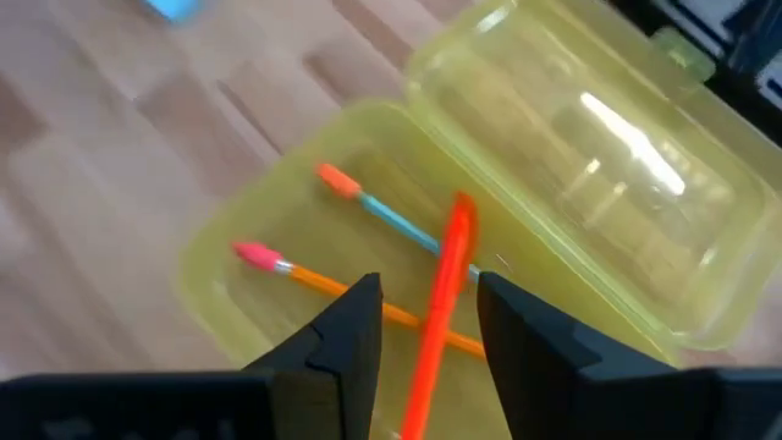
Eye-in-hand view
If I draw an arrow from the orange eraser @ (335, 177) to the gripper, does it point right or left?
right

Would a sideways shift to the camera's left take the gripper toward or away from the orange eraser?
toward

